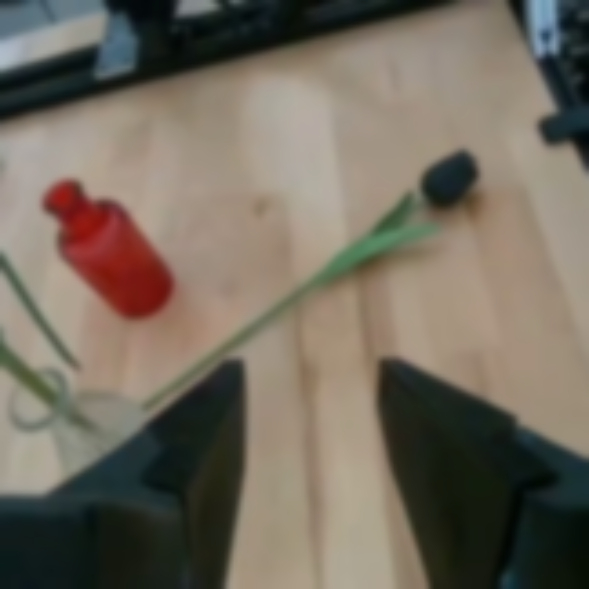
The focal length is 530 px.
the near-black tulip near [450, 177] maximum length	4.7 cm.
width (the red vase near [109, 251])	5.5 cm.
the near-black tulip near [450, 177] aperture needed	3.2 cm.
